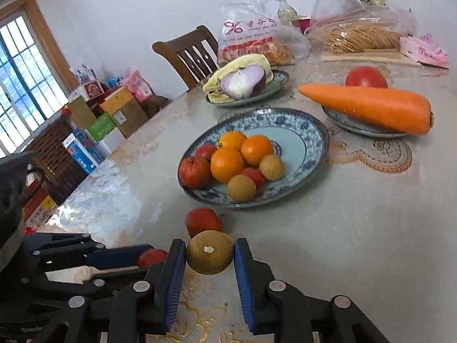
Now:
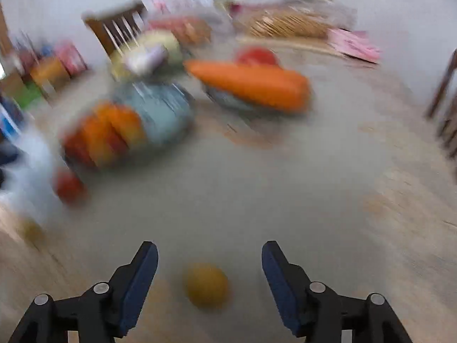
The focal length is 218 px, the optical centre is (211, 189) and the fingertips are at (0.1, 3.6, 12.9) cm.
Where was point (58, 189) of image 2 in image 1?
[192, 225]
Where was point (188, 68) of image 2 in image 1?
[300, 91]
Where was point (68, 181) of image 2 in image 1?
[205, 217]
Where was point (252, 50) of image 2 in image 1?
[359, 69]
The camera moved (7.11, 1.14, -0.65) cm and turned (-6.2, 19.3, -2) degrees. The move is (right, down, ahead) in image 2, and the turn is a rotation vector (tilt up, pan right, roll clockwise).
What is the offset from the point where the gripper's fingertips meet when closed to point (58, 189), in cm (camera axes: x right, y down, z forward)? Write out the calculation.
Match in image 1: (192, 225)
Lens distortion: too large to triangulate
Depth ≈ 17.0 cm
Right of the camera ≈ -14.6 cm
Down from the camera ≈ 0.0 cm
Offset = (right, down, depth) − fingertips = (-14.6, 0.0, 17.0) − (0.1, 3.6, 12.9) = (-14.7, -3.6, 4.1) cm
Would closing now pinch that exact spot? no
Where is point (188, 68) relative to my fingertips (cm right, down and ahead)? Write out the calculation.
Match in image 1: (300, 91)
Lens distortion: too large to triangulate
Depth ≈ 28.0 cm
Right of the camera ≈ -3.4 cm
Down from the camera ≈ -17.4 cm
Offset = (right, down, depth) − fingertips = (-3.4, -17.4, 28.0) − (0.1, 3.6, 12.9) = (-3.5, -21.0, 15.1) cm
Would closing now pinch that exact spot? no
